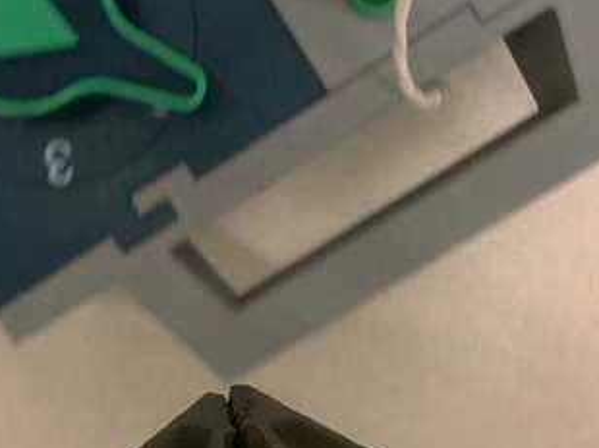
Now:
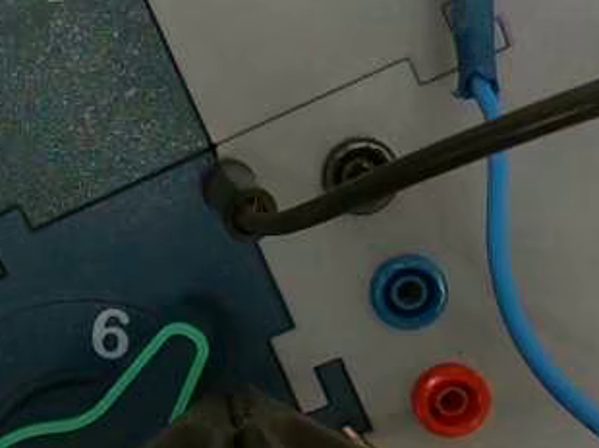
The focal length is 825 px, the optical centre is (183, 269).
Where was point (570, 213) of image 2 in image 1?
out of view
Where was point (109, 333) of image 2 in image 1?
out of view
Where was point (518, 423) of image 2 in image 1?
out of view
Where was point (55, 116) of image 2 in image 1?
out of view
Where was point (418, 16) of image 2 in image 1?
out of view
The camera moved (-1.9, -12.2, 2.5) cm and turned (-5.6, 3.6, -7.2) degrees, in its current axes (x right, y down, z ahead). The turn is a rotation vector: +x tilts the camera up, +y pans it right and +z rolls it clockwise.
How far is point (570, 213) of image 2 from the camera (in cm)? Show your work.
Match in image 1: out of view, so can't triangulate
Depth ≈ 14.5 cm
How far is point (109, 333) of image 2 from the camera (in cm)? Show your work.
Match in image 1: out of view, so can't triangulate
Depth ≈ 15.6 cm
